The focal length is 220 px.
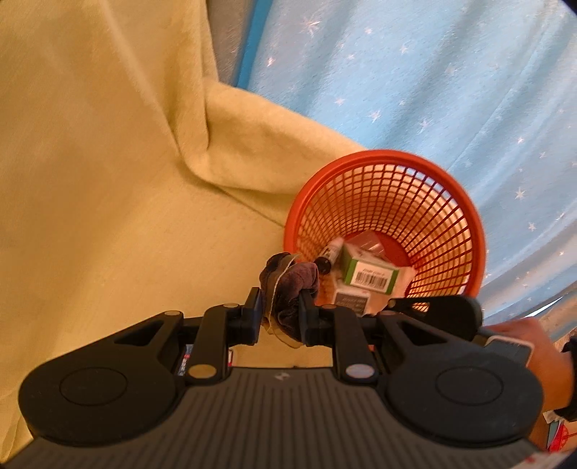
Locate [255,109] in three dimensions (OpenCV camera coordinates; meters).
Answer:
(-0.043, -0.163, 0.251)

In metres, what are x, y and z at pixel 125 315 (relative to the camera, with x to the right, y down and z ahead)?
(-0.203, 0.096, 0.212)

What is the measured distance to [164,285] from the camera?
0.262 metres

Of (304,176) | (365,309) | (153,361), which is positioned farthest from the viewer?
(304,176)

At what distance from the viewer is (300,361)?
28.4 cm

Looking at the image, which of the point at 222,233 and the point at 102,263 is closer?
the point at 102,263

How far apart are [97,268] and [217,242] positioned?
18.2cm

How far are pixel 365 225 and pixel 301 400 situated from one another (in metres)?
0.288

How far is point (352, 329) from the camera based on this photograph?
7.9cm

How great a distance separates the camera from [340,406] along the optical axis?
4.5 cm

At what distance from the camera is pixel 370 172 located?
228 mm

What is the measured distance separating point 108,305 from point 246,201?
0.256 meters

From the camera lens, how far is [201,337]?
0.235 ft

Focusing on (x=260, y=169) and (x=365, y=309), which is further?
(x=260, y=169)

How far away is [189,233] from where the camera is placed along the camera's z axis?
30.2 centimetres

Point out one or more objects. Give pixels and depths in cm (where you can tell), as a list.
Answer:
- orange mesh basket (468, 216)
- green barcoded box (367, 272): 21.4 cm
- small bottle (329, 257): 26.5 cm
- dark velvet scrunchie (290, 286): 12.7 cm

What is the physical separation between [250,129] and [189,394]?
28.4 cm

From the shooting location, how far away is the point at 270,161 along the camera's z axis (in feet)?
0.943
